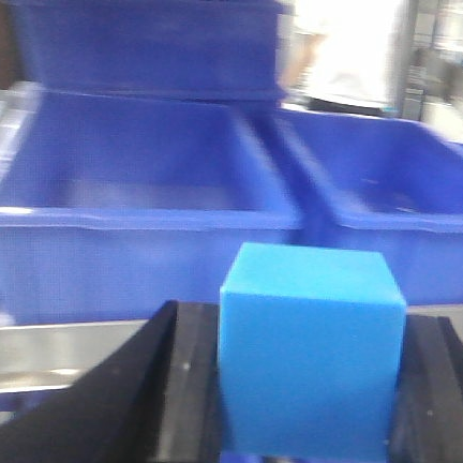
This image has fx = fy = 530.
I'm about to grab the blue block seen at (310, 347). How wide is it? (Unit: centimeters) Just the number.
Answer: 3.5
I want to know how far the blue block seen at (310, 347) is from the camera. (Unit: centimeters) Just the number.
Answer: 10.1
